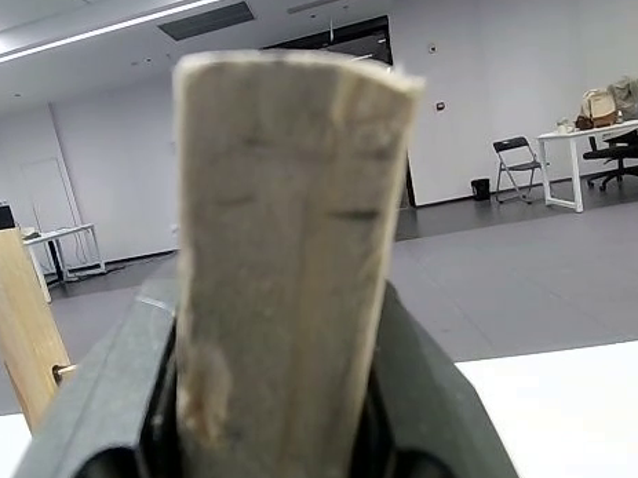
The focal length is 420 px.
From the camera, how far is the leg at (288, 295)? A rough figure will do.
6 cm.
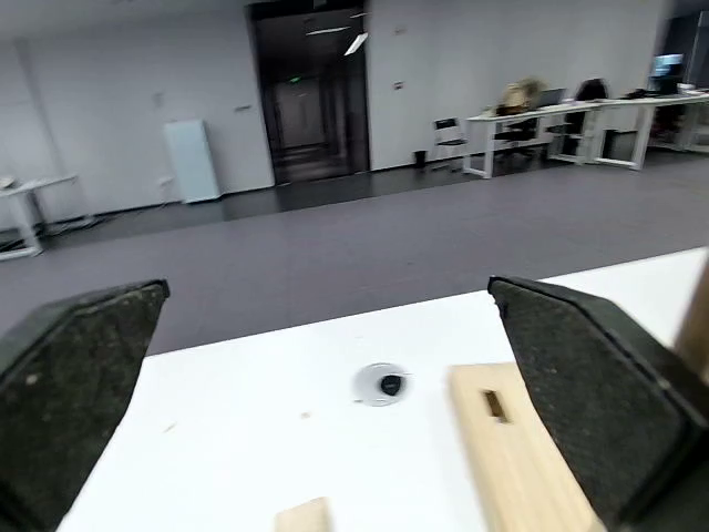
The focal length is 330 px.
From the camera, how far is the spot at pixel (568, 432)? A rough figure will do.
7 cm.
